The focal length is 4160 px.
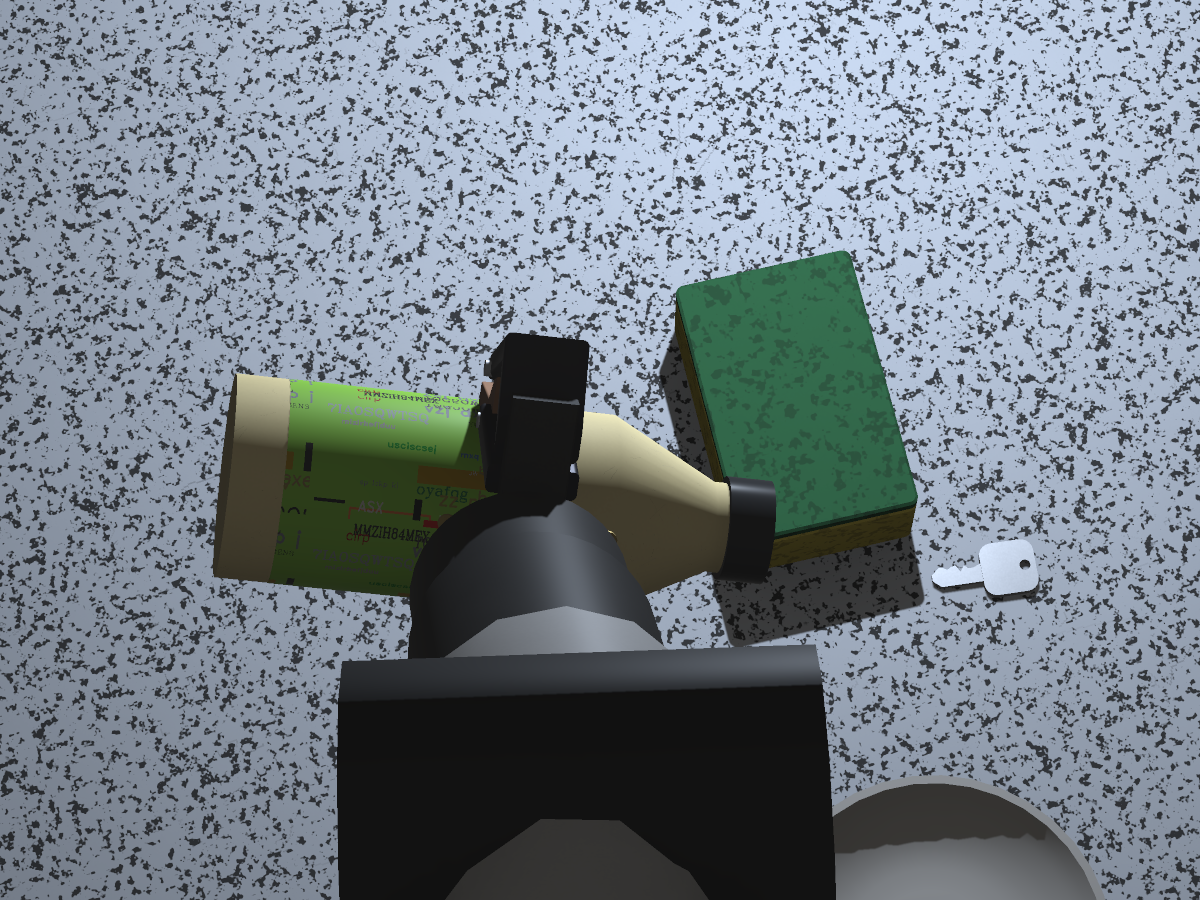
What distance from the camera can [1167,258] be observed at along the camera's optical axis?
62.38 inches

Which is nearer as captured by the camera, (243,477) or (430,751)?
(430,751)

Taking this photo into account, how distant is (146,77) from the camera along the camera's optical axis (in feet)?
5.289

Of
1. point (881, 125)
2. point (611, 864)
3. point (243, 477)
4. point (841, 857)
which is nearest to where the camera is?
point (611, 864)

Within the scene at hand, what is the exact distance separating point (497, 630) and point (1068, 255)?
64.4 cm

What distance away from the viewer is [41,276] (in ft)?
5.197

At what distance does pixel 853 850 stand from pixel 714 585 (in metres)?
0.115

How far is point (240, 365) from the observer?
157.2 cm

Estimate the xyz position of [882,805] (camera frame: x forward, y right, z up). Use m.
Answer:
(1.493, 0.101, -0.128)

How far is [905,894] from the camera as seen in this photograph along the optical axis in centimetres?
149.7

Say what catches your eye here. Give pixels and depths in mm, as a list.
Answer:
- key [995,570]: 1540 mm

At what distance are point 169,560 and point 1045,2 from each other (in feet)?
1.326

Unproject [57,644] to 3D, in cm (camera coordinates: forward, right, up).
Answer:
(153.5, -20.0, -7.2)

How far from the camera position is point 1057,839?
4.866ft

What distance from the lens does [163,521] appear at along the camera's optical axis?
1.551 meters

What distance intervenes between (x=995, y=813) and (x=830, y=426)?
0.502 feet

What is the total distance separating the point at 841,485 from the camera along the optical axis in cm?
151.2

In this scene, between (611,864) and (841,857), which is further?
(841,857)
